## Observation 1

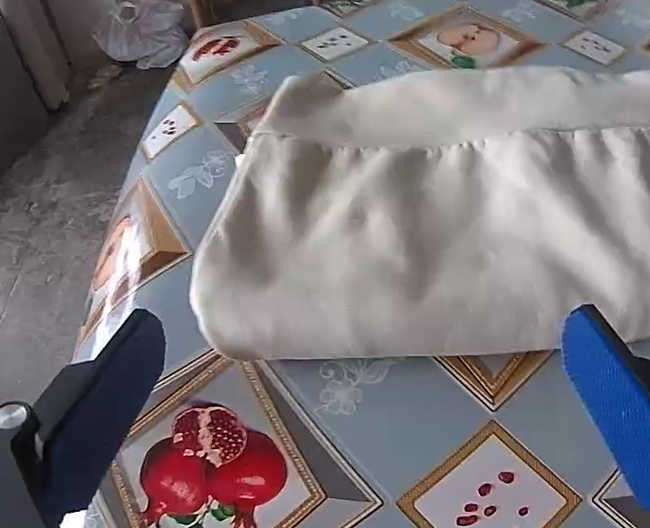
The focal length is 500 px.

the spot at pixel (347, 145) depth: 361 mm
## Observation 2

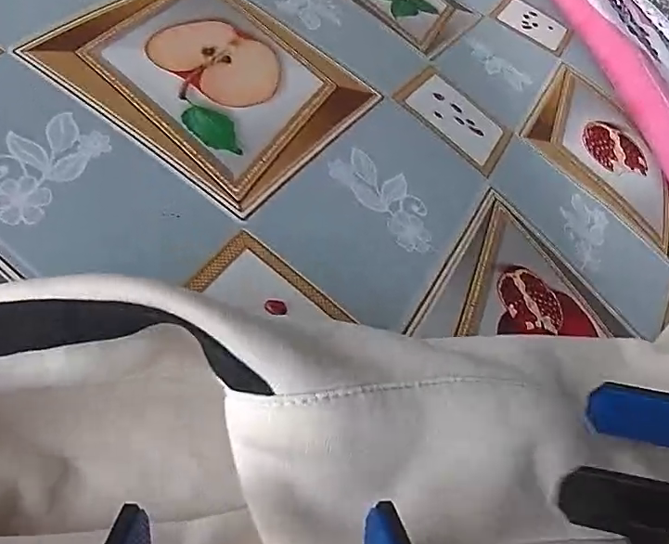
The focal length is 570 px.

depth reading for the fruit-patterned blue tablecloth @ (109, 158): 204 mm
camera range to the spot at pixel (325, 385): 143 mm
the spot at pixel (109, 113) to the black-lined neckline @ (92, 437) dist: 138 mm
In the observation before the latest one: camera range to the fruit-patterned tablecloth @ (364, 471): 242 mm
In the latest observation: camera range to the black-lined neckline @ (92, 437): 139 mm
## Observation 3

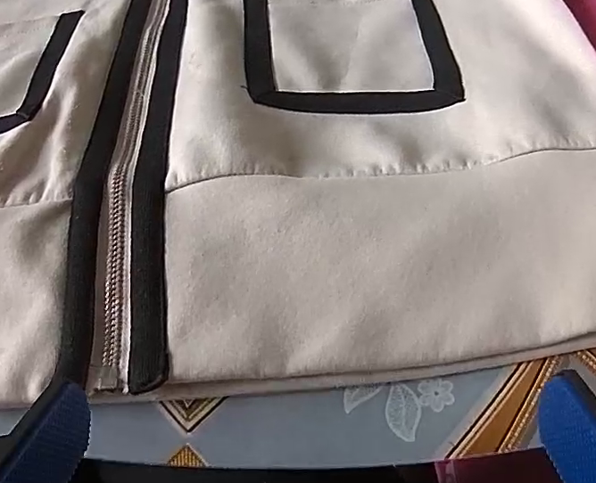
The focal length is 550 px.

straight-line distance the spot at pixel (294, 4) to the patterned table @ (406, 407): 237 mm
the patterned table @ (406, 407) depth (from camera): 189 mm
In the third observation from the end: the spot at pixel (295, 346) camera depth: 259 mm
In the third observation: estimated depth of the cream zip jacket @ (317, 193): 226 mm
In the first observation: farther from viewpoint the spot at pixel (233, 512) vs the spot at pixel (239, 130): the spot at pixel (239, 130)
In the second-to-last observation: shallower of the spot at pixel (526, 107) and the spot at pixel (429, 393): the spot at pixel (429, 393)
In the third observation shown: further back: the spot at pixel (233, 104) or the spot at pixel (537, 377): the spot at pixel (233, 104)
